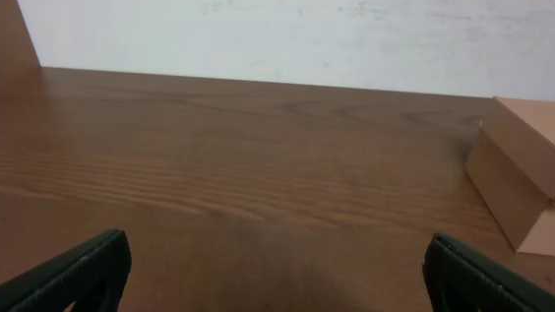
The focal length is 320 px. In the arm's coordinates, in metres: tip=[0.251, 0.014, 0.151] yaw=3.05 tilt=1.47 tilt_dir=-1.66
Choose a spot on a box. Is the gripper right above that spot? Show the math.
Box: pixel (525, 164)
Where the gripper would land: below the image
Offset right in the image ~ 0.235 m
Offset up in the image ~ 0.172 m
Image right, in the arm's axes = (cos(yaw), sin(yaw)) = (cos(3.05), sin(3.05)) = (-0.996, 0.091)
Image up, in the arm's axes = (-sin(yaw), cos(yaw)) = (-0.091, -0.996)
Move = offset right * image right + offset up * image up = 0.235 * (-0.996, 0.091) + 0.172 * (-0.091, -0.996) = (-0.250, -0.150) m
New position = tip + move = (0.251, 0.014) + (-0.250, -0.150) = (0.001, -0.136) m
Distance to move = sqrt((-0.250)**2 + (-0.150)**2) = 0.292 m
Lined up (within 0.02 m)? 0.292 >= 0.02, so no
